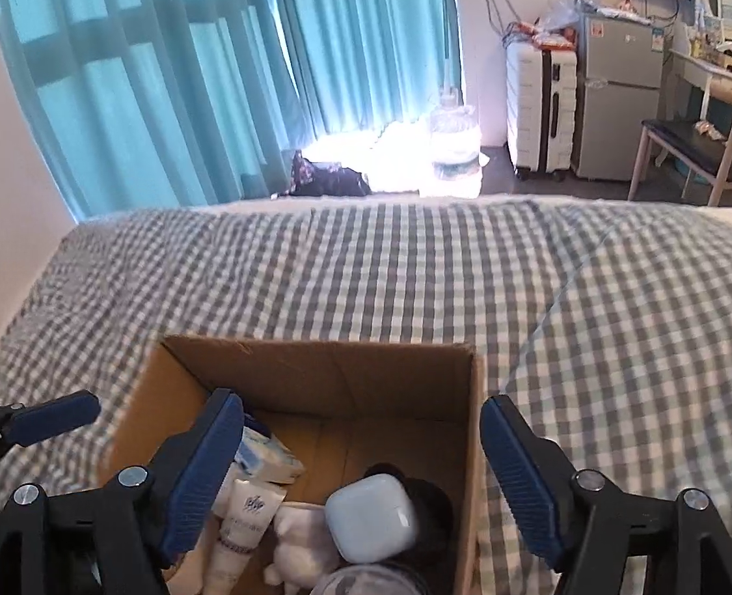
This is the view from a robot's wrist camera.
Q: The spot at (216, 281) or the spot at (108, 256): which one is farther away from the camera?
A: the spot at (108, 256)
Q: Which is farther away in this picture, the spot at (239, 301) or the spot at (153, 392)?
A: the spot at (239, 301)
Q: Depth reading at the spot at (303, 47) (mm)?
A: 1880 mm
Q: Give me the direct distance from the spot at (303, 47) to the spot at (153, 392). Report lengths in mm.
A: 2181 mm
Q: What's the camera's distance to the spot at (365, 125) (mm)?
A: 2198 mm
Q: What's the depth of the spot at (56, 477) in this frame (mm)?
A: 294 mm
